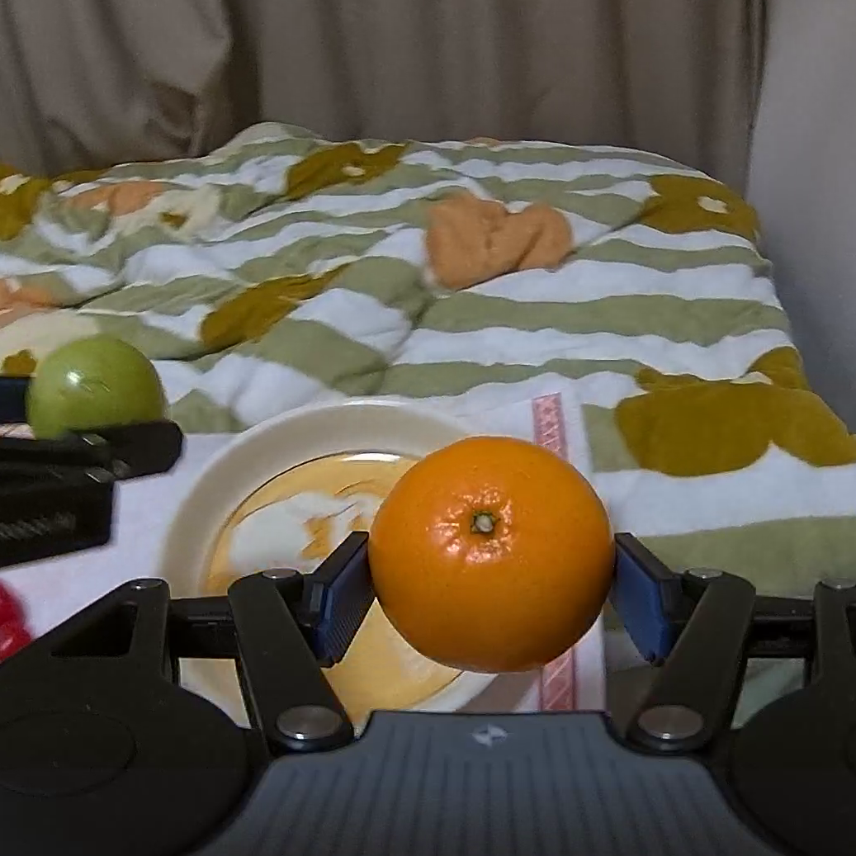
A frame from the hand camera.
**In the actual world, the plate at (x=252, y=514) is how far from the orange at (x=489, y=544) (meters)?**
roughly 0.256 m

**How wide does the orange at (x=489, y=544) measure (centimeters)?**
roughly 5.0 cm

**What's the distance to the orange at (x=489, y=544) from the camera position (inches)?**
roughly 4.5 in

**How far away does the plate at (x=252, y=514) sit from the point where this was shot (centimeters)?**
roughly 32.8 cm

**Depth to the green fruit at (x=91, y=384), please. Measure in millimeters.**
roughly 173 mm

